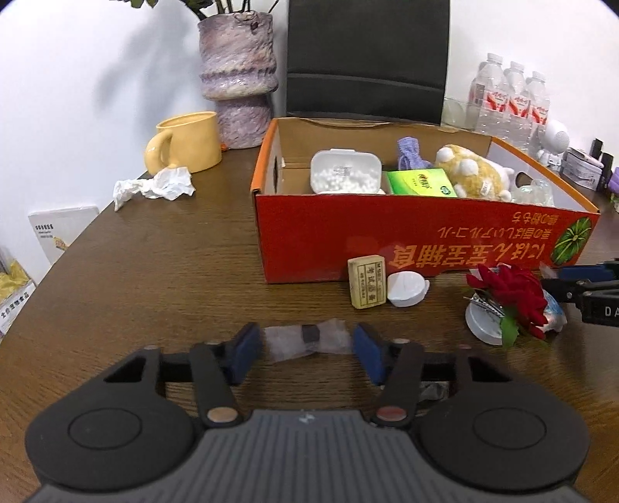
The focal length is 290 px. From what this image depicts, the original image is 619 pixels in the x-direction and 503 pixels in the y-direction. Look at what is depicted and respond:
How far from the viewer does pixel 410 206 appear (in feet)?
0.541

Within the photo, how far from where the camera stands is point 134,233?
0.265 m

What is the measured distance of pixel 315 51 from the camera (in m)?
0.352

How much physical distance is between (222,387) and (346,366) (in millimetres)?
97

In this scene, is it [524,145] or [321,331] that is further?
[524,145]

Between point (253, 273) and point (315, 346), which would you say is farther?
point (253, 273)

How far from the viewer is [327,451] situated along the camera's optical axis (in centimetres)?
4.8

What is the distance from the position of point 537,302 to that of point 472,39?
1.861 feet

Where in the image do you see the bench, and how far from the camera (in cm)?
[154,279], 21.1 cm

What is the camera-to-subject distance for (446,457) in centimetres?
4.2

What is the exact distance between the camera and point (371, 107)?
405 mm

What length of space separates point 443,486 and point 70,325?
25.2cm

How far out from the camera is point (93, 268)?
0.221m

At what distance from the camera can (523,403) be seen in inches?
2.00

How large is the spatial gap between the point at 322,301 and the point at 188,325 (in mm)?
92

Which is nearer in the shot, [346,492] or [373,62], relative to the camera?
[346,492]

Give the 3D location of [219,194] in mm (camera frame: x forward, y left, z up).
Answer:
(324, 104, 77)

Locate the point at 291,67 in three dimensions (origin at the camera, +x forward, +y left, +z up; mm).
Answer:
(368, 25, 290)
